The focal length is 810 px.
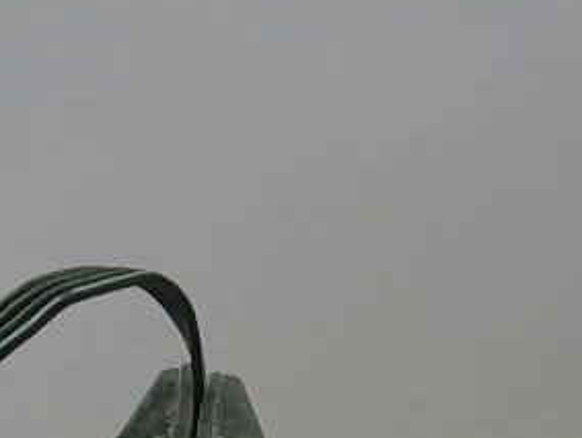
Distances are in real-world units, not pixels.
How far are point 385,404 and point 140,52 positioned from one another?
0.251 m

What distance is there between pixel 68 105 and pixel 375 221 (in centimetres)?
18.7

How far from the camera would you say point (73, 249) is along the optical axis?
0.452 metres

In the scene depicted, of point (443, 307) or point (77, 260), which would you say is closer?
point (77, 260)

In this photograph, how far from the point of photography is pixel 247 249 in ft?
1.534

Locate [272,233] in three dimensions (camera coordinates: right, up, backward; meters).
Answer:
(-0.011, -0.009, -0.469)

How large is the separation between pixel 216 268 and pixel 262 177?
0.191 ft

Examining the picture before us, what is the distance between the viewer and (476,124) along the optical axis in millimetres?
484

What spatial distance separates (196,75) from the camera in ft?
1.502

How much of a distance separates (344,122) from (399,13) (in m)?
0.068

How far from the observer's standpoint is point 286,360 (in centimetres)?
47.5

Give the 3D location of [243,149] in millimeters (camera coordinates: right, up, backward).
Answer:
(-28, 39, -464)

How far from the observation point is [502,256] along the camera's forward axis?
1.614ft

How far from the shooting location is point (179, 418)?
0.112m

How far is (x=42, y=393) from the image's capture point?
0.453 meters

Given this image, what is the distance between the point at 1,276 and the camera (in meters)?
0.445

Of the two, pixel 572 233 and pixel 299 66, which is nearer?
pixel 299 66

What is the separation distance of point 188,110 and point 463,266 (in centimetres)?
18.7

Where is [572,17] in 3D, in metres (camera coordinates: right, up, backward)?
(0.162, 0.115, -0.490)

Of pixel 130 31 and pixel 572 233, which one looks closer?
pixel 130 31
